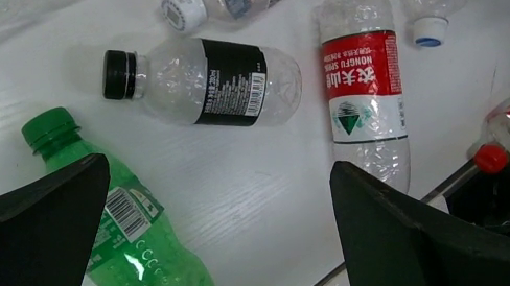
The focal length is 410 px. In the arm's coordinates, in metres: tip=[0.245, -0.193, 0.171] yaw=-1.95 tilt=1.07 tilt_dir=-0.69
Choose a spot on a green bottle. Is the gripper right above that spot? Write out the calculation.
Green bottle: pixel (158, 284)
Going straight down, the gripper lands at: (123, 165)
Gap right in the picture ≈ 0.014 m
Gap up in the picture ≈ -0.068 m
Picture right, in the arm's axes = (cos(yaw), sin(yaw)) = (cos(-1.95), sin(-1.95)) = (-0.370, -0.929)
Picture up, in the arm's axes = (-sin(yaw), cos(yaw)) = (0.929, -0.370)
Move = gap right × picture right + gap up × picture up = 0.014 × (-0.370, -0.929) + (-0.068) × (0.929, -0.370) = (-0.068, 0.012) m
Goal = tip + move = (0.245, -0.193) + (-0.068, 0.012) = (0.177, -0.181) m
Distance to move = √((-0.068)² + 0.012²) = 0.069 m
Lined up (within 0.02 m)? 0.069 ≥ 0.02, so no
